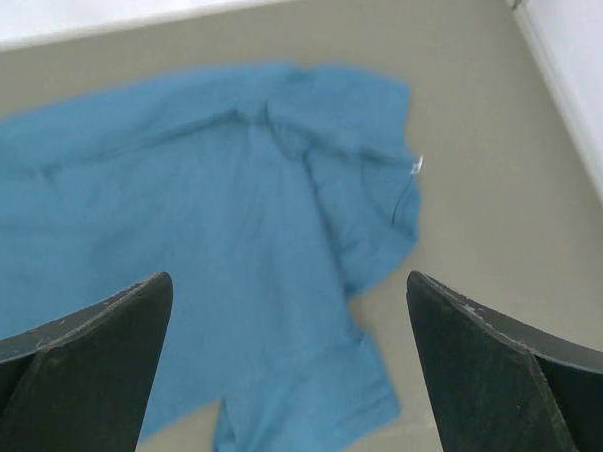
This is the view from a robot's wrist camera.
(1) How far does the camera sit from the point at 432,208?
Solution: 42.1 centimeters
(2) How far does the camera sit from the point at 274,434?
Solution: 35.7 centimeters
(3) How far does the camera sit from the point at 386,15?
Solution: 49.8 centimeters
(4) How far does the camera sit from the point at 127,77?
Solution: 47.2 centimeters
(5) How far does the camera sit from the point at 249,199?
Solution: 42.3 centimeters
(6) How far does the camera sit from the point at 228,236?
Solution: 41.1 centimeters
